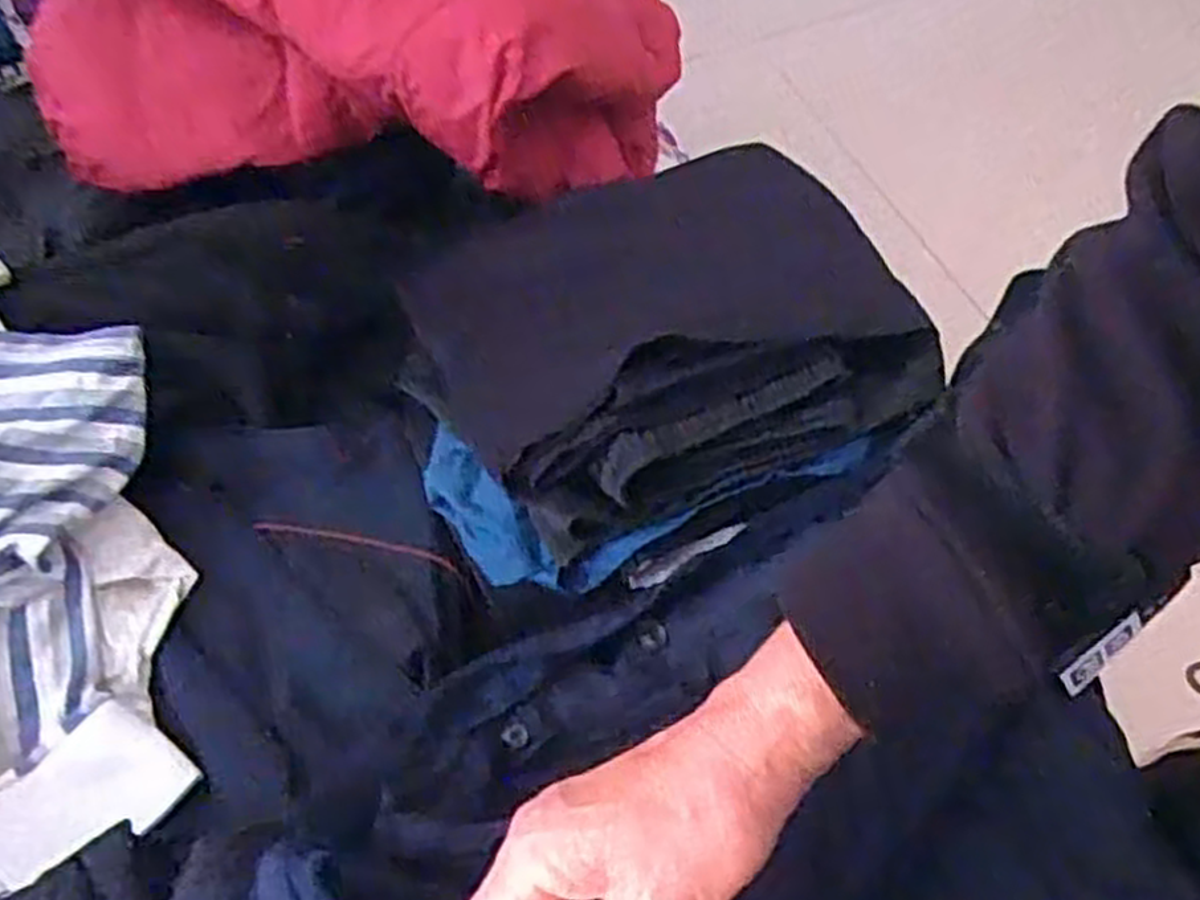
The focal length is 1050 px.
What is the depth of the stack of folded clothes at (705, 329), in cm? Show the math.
Opposite edges: (450, 430), (876, 249)
True span ≈ 28.5 cm
Span in pixels = √((876 − 450)² + (430 − 249)²) = 463 px
Depth = focal length × true span / span in pixels = 1050 × 28.5 / 463 = 64.6 cm
